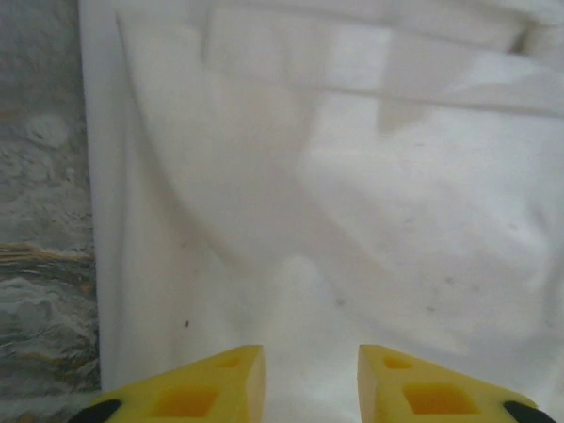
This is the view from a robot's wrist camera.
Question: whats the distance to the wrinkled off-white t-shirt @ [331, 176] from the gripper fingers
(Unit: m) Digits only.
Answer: 0.075

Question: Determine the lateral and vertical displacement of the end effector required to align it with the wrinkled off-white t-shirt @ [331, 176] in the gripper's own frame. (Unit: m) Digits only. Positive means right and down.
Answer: [0.008, -0.027]

